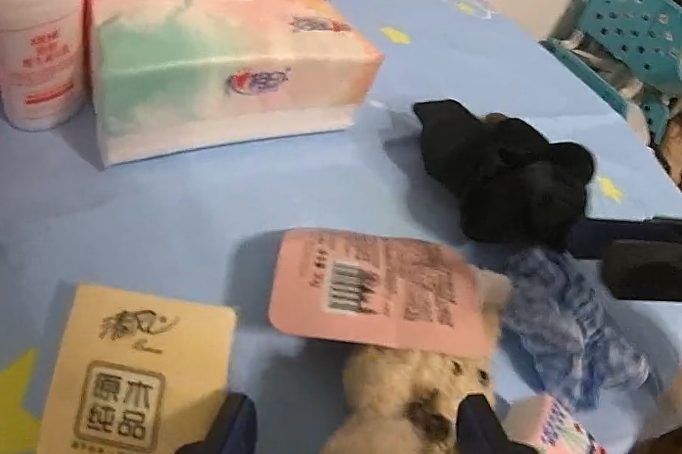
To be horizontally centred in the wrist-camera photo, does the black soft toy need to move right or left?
left
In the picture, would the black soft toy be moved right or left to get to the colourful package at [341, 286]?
left
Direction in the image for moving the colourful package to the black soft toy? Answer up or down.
up
